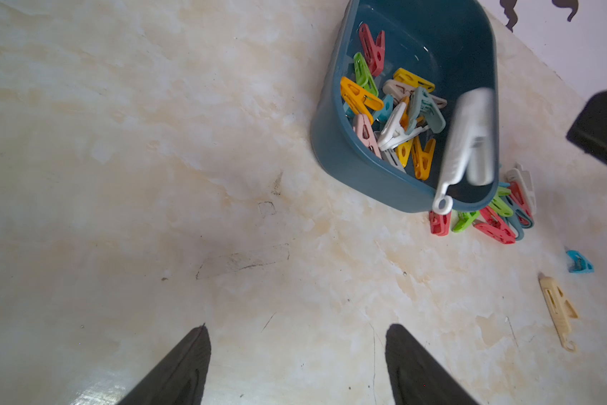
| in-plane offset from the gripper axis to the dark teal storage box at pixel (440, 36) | right by 17.9 centimetres, up by 13.0 centimetres |
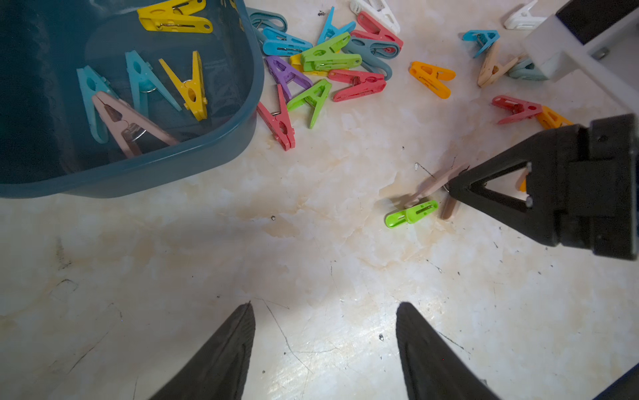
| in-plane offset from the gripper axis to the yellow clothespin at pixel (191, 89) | left by 10.3 centimetres, up by 7.7 centimetres |
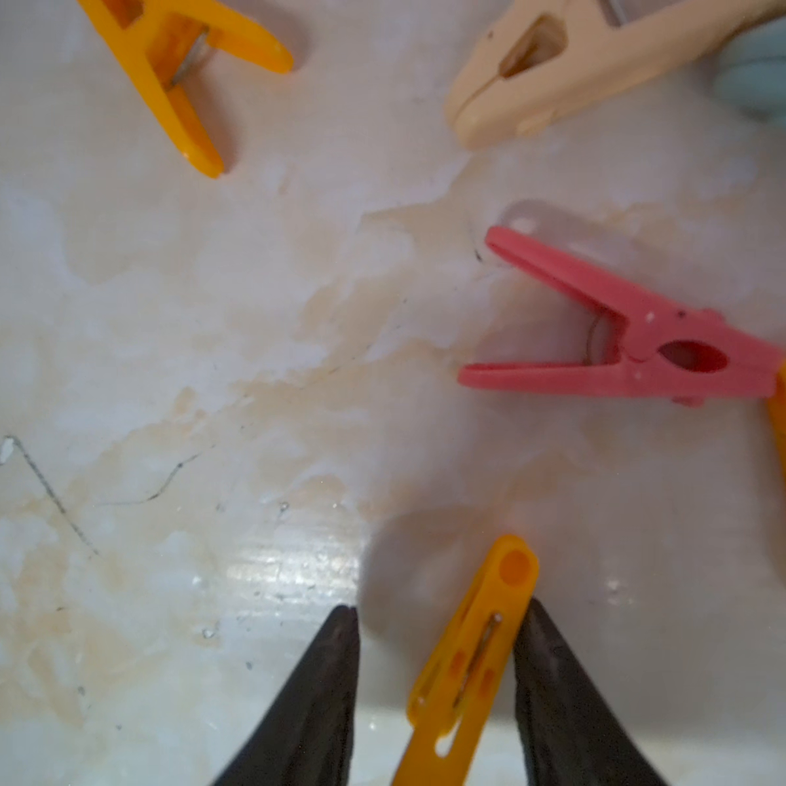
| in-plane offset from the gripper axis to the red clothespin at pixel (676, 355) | right by 4.5 centimetres, up by 5.5 centimetres |
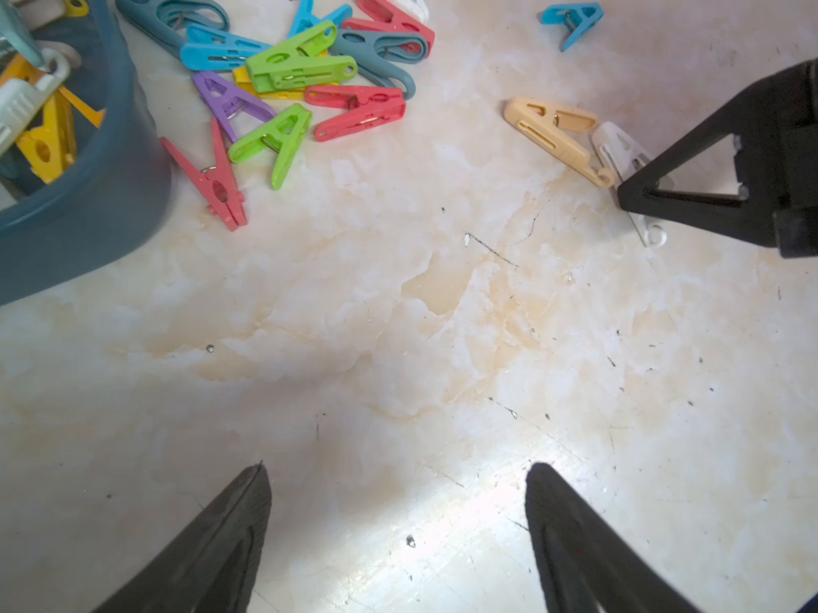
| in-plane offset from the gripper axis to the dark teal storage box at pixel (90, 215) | left by 10.6 centimetres, up by 5.7 centimetres |
